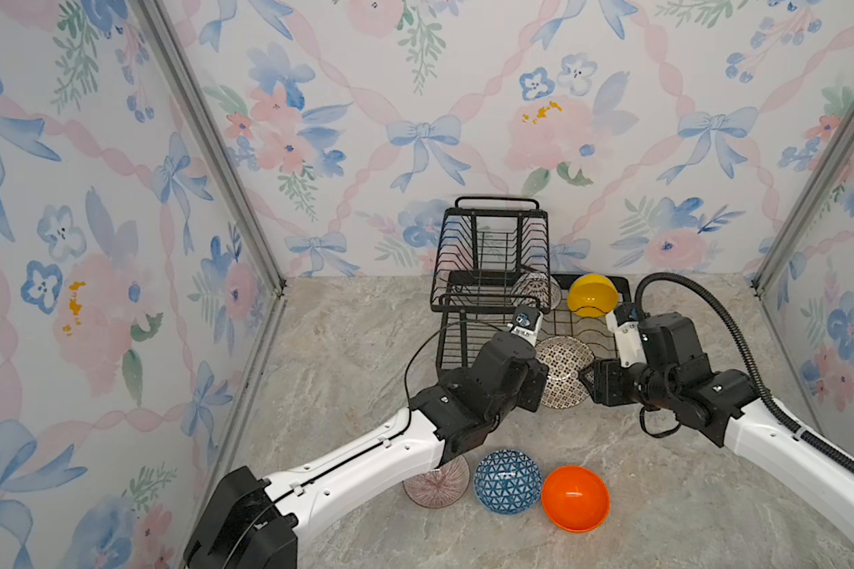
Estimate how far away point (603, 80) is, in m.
0.91
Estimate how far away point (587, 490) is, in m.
0.86
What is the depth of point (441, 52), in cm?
87.1
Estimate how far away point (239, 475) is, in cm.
45.1
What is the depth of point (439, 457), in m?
0.56
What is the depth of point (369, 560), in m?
0.83
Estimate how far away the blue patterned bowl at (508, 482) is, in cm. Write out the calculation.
True span ≈ 11.5 cm
Edge pixels: (484, 505), (531, 458)
Span in pixels = sqrt((531 - 484)^2 + (505 - 458)^2) = 66 px
Focal length ≈ 510 px
Depth = focal length * true span / span in pixels = 510 * 11.5 / 66 = 88.9 cm
